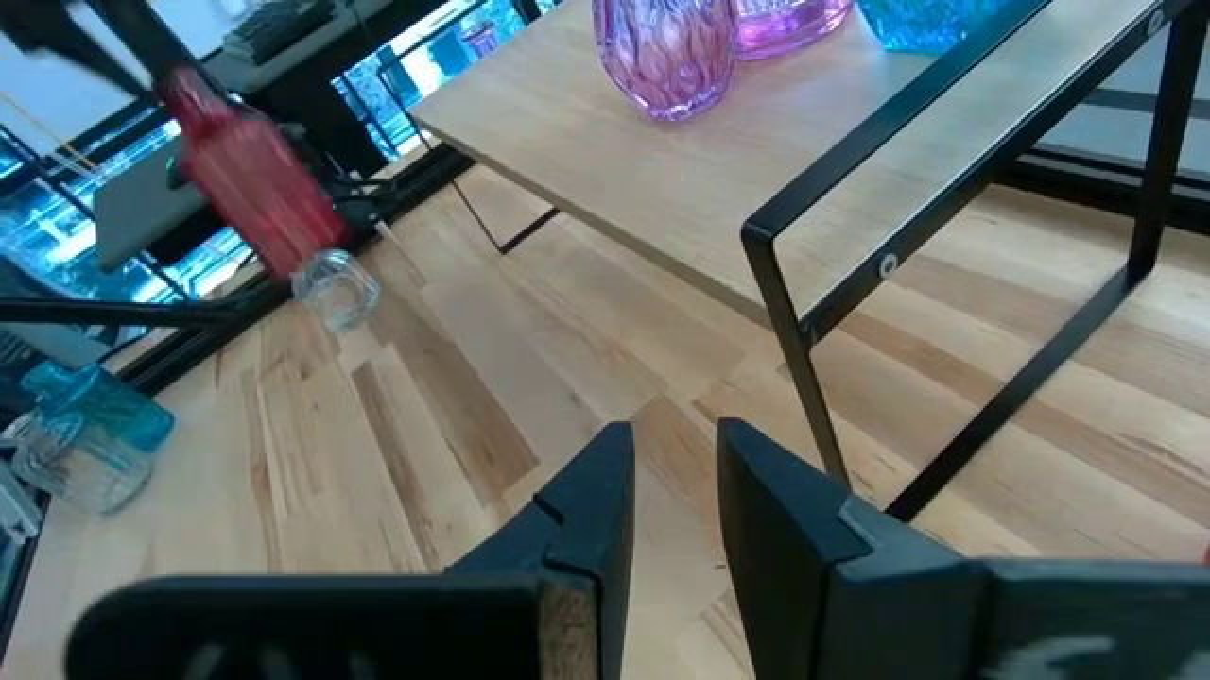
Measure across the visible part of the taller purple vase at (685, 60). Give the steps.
True span ≈ 5.6 cm
Edges: (602, 60), (732, 60)
Span in the image = 732 - 602 = 130 px
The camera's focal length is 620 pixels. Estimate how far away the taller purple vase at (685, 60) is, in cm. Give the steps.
Depth = focal length · true span / span in the image = 620 · 5.6 / 130 = 26.7 cm
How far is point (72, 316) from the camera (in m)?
0.594
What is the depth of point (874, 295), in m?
0.354
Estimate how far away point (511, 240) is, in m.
0.566
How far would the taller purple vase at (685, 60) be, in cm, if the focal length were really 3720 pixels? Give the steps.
Depth = focal length · true span / span in the image = 3720 · 5.6 / 130 = 160.2 cm
